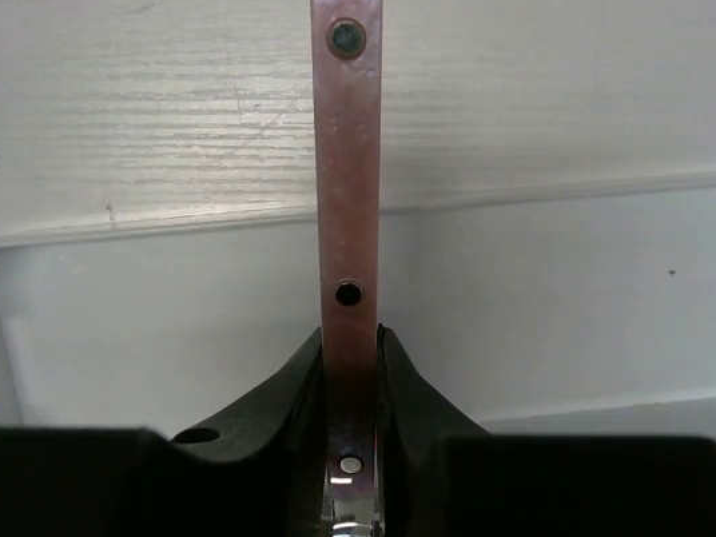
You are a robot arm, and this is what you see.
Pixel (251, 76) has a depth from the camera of 16.3 centimeters.
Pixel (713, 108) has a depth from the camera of 16.6 centimeters.
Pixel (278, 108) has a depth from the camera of 16.5 centimeters.
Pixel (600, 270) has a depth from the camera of 17.3 centimeters.
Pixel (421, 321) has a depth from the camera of 17.6 centimeters.
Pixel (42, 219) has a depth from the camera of 17.0 centimeters.
